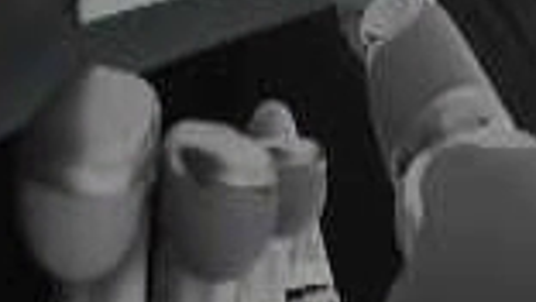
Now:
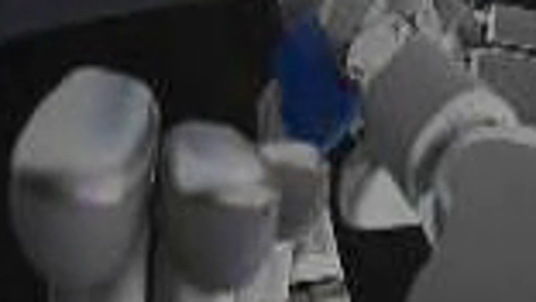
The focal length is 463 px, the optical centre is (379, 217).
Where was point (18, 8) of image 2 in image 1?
out of view
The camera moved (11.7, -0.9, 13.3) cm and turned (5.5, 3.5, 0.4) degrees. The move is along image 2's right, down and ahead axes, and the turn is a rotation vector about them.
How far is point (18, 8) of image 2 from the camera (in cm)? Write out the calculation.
Match in image 1: out of view, so can't triangulate
Depth by eye: about 18.5 cm
